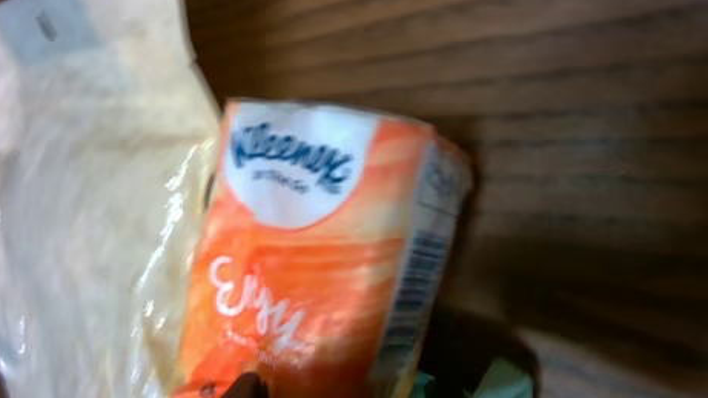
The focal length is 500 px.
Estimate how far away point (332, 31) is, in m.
0.124
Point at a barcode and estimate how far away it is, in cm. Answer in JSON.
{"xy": [430, 245], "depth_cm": 9.1}
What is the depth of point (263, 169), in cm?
9.1
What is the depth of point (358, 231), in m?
0.084
